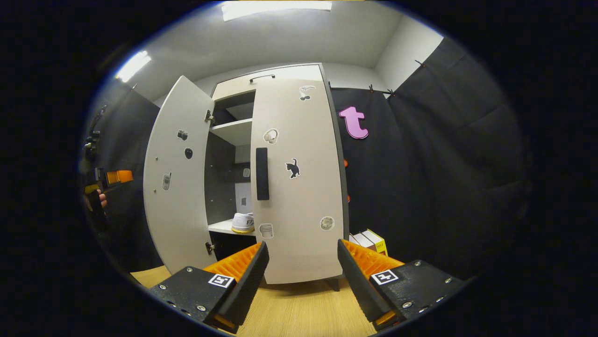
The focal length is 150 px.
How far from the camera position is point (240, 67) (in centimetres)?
165.8

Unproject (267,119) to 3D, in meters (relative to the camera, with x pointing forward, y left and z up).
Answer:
(0.479, 0.110, 0.205)

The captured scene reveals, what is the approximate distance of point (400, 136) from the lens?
88.8 cm

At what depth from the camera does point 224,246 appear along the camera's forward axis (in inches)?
21.24

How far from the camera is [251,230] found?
45.5 centimetres

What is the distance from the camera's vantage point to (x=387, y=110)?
94.9 cm

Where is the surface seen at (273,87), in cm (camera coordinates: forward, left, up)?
(51.6, 10.7, 39.0)

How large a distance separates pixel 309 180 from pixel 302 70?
55.9 cm

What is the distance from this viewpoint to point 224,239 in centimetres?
56.2

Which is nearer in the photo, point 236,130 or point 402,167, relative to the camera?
point 236,130

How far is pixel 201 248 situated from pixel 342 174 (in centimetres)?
57.7

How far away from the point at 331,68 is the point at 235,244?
7.868 feet

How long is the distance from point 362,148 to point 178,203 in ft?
3.36

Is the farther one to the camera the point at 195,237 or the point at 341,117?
the point at 341,117

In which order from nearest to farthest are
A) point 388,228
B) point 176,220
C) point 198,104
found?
1. point 176,220
2. point 198,104
3. point 388,228

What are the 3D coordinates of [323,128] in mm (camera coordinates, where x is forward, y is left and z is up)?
(464, -76, 161)

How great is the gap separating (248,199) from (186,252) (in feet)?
1.57

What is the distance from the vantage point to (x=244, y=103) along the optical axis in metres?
0.63

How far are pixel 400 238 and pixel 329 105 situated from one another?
99.4 cm

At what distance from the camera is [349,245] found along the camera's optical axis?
127 millimetres

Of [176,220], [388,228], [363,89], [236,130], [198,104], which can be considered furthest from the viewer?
[363,89]

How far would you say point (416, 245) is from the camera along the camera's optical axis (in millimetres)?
644

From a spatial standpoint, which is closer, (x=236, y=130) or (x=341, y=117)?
(x=236, y=130)
